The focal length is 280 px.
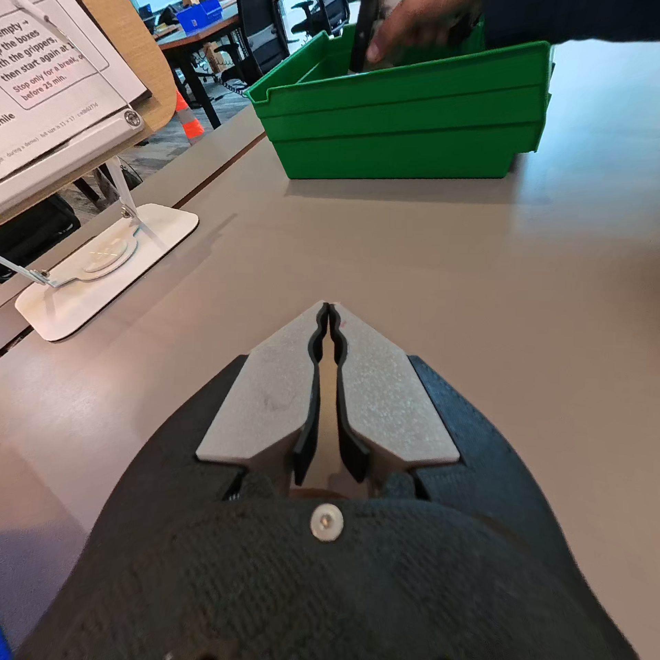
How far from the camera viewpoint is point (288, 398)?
79 millimetres

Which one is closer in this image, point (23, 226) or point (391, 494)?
point (391, 494)

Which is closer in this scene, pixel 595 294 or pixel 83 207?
pixel 595 294

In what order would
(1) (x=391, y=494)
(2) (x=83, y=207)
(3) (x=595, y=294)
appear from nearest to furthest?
(1) (x=391, y=494) → (3) (x=595, y=294) → (2) (x=83, y=207)

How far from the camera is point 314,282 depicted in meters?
0.26

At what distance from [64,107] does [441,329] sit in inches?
14.03

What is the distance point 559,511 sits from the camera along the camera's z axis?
13.2 centimetres

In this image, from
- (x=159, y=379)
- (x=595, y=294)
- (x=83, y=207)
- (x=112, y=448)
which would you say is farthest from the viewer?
(x=83, y=207)

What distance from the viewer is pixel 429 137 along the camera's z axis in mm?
271

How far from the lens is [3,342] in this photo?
0.32 meters

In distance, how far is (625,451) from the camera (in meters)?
0.14

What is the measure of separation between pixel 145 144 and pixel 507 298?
4662mm

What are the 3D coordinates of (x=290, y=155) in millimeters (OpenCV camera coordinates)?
(-50, -220, 350)

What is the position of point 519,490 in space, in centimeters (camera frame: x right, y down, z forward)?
(4.0, 3.4, 5.8)

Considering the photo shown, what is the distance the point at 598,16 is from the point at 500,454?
1.146 ft

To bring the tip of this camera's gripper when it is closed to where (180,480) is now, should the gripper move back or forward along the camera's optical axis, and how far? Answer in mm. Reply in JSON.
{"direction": "back", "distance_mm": 93}

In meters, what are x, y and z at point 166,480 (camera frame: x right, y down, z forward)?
(-0.035, 0.032, 0.060)

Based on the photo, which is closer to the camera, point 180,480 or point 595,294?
point 180,480

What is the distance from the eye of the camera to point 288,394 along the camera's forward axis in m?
0.08

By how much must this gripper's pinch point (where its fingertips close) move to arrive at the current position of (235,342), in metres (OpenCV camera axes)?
(-0.081, 0.025, 0.087)

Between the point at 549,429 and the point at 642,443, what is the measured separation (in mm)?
39

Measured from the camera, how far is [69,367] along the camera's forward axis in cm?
27.1

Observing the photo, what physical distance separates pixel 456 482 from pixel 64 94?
1.241 ft

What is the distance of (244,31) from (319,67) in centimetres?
265.6

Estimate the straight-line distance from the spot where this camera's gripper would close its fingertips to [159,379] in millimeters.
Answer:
177

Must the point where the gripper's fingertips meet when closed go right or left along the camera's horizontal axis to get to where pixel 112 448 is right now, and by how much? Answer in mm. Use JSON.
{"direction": "left", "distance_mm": 164}

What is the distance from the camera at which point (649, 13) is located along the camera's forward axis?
0.20 metres
